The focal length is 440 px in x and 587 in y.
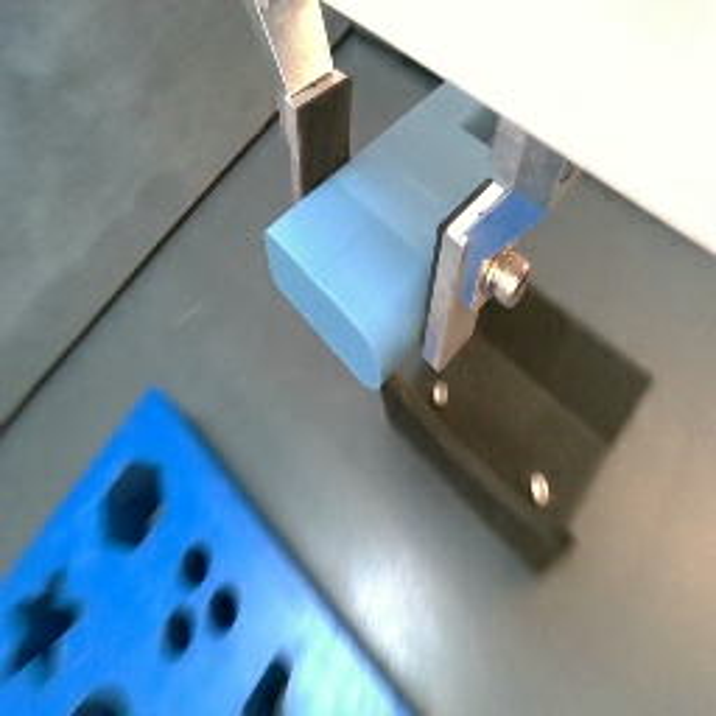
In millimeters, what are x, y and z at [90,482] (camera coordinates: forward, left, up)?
(280, 167, -59)

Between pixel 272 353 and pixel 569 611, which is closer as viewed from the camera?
pixel 569 611

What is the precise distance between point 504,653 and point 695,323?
8.18 inches

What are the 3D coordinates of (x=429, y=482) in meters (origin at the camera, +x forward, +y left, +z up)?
(0.289, -0.052, -0.060)

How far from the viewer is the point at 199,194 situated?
1.365ft

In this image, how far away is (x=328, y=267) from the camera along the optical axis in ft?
0.45

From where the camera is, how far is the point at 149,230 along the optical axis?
40.1 cm

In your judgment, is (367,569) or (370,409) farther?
(370,409)

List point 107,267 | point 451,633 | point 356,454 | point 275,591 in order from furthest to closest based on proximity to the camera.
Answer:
point 107,267 > point 356,454 > point 451,633 > point 275,591

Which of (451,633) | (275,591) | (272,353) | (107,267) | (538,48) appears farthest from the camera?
(107,267)

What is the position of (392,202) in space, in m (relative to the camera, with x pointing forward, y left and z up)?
(0.148, -0.015, 0.040)

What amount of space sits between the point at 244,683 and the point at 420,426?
138 millimetres

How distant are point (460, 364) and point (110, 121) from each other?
0.33m

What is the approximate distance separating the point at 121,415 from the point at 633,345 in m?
0.39

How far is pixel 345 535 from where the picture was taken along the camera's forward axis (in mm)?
288

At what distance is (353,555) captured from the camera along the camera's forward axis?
0.926ft

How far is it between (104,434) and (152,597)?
0.480 ft

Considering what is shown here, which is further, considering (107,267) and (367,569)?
(107,267)

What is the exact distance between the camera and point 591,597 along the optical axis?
24.9 cm

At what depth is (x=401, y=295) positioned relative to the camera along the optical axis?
0.432ft

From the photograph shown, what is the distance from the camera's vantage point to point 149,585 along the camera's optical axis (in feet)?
0.82

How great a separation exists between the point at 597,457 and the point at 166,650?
264mm

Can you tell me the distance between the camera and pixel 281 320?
0.36 m
